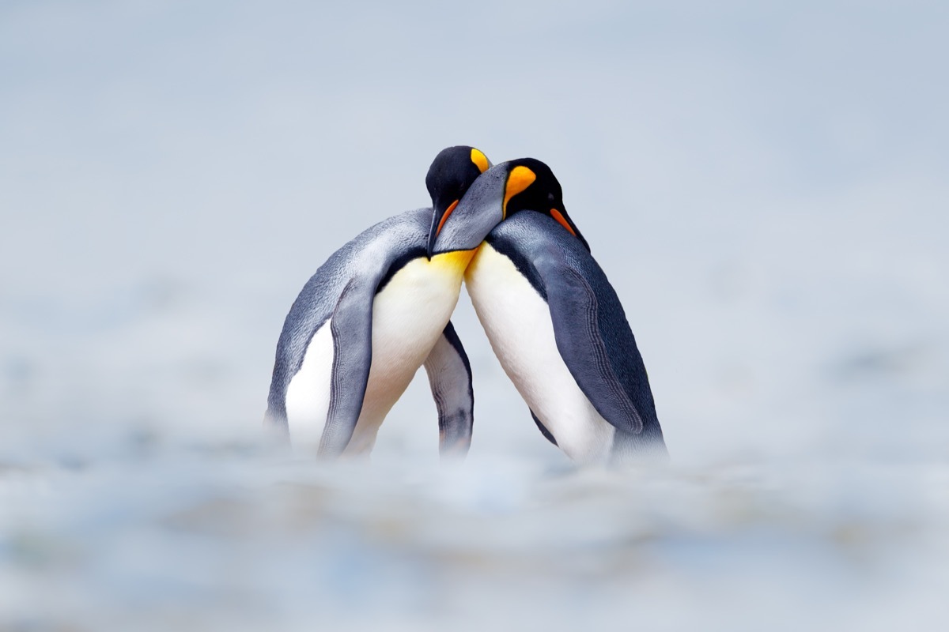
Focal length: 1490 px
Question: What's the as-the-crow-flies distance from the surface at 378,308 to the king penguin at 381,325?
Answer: 0.03 metres

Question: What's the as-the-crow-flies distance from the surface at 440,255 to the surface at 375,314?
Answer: 0.17 metres

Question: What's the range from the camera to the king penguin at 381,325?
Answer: 2.91 metres

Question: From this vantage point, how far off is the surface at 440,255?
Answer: 2.91 metres

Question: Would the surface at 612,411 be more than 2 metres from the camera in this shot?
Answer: Yes

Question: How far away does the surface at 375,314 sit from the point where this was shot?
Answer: 2.91 metres

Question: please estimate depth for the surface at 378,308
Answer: 2.91 metres

